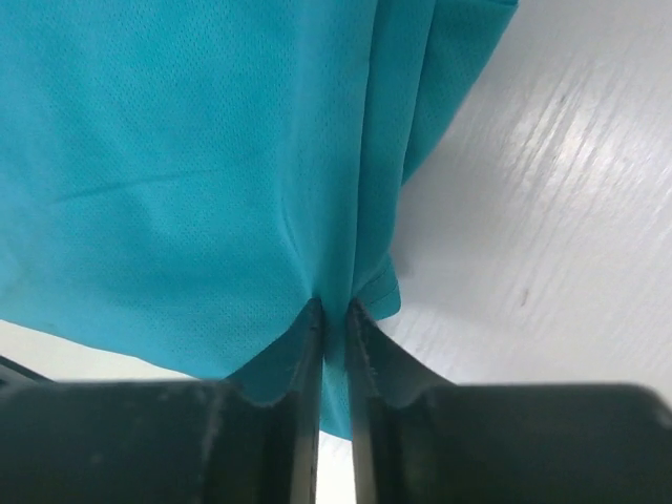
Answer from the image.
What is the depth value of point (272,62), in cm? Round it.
13 centimetres
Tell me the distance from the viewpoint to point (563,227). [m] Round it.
0.15 metres
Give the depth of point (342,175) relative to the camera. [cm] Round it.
13 centimetres
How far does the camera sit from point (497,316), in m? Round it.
0.18 metres
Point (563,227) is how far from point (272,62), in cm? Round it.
12 centimetres
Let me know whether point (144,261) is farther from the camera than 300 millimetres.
nope
